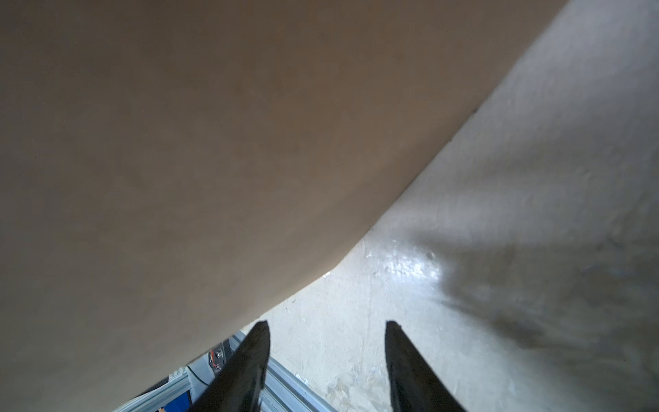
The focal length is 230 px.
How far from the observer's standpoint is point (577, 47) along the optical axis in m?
0.07

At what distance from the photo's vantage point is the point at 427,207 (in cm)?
10.8

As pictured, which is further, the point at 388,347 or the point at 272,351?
the point at 272,351

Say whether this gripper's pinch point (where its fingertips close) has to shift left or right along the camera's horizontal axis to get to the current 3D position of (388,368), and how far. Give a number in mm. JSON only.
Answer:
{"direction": "right", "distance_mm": 24}

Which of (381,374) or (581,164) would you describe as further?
(381,374)

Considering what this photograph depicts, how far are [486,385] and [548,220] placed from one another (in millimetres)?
73

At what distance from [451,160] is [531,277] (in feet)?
0.16

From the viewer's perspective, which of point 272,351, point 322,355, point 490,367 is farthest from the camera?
point 272,351

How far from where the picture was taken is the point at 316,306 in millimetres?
183

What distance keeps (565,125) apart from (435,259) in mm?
64

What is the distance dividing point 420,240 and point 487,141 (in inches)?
1.92

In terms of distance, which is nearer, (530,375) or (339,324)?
(530,375)

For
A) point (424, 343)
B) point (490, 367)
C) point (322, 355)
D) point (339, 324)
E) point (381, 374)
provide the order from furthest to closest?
point (322, 355) → point (339, 324) → point (381, 374) → point (424, 343) → point (490, 367)

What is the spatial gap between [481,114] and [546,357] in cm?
8.8

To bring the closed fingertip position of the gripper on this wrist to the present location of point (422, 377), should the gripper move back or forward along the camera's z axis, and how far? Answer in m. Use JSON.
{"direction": "back", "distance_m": 0.029}

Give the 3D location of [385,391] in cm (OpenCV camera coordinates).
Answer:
(3.8, 11.0, 14.5)

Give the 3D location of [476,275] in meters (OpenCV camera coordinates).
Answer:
(0.064, 0.028, 0.099)

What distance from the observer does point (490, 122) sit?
8.7 centimetres

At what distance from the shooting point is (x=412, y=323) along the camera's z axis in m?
0.12

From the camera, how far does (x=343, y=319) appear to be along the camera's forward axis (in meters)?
0.16

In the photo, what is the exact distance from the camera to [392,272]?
0.419 ft

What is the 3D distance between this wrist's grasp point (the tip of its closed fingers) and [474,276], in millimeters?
67

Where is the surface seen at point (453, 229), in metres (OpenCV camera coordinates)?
(0.056, 0.010, 0.102)

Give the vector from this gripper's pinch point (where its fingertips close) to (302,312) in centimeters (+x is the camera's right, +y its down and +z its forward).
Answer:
(-2.0, 3.5, 10.2)

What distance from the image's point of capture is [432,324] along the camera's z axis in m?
0.12

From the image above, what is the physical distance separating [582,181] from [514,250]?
0.03 m

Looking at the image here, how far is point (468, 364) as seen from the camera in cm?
10.6
